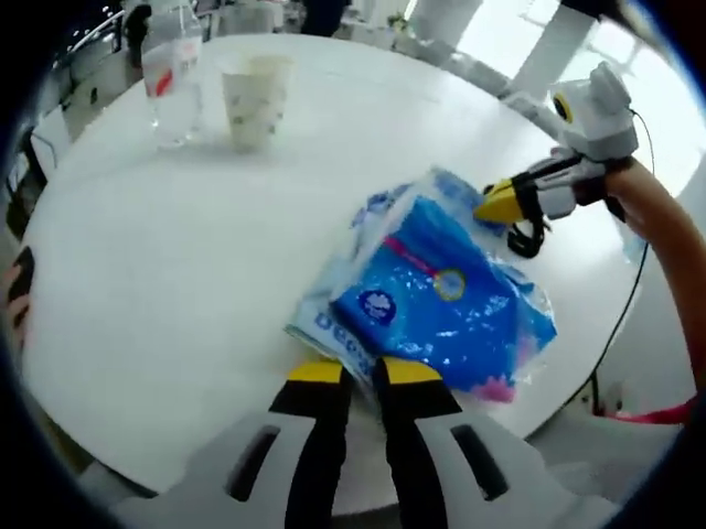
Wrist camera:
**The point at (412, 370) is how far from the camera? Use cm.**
That's 9 centimeters.

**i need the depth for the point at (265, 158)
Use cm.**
The point at (265, 158) sits about 18 centimeters away.

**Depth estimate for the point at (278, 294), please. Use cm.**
13 centimeters, roughly.

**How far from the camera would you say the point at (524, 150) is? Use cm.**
The point at (524, 150) sits about 47 centimeters away.

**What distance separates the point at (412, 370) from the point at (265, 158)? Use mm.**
They're about 199 millimeters apart.

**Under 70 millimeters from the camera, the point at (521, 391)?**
no

